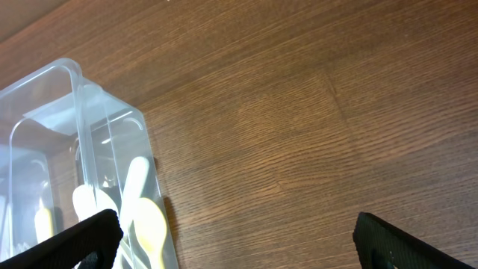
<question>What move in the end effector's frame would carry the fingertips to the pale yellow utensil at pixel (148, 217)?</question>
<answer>left by 87 millimeters, down by 101 millimeters, forward by 108 millimeters</answer>
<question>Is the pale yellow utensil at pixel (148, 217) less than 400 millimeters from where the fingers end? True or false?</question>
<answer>true</answer>
